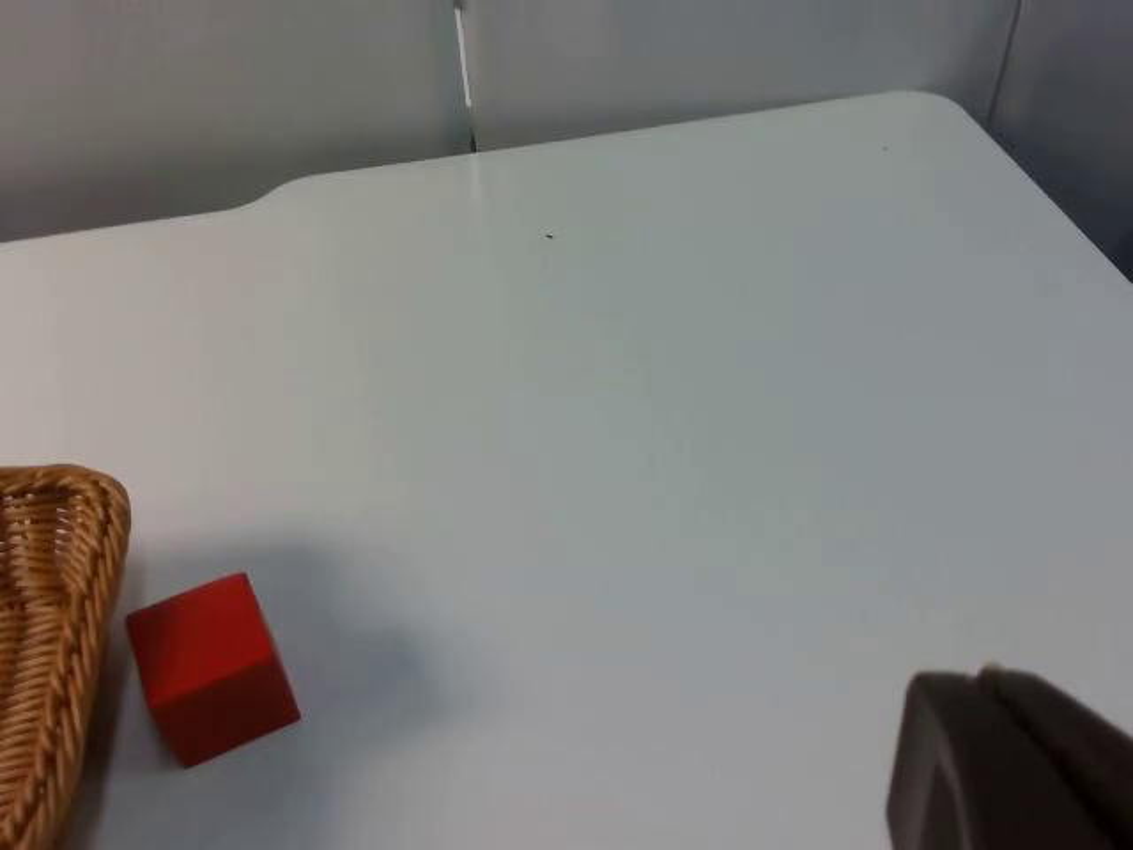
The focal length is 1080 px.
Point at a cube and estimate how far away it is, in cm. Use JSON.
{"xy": [209, 670], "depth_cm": 41.7}
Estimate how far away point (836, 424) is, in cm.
57.0
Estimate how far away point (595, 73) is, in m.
0.781
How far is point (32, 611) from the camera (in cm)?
48.4
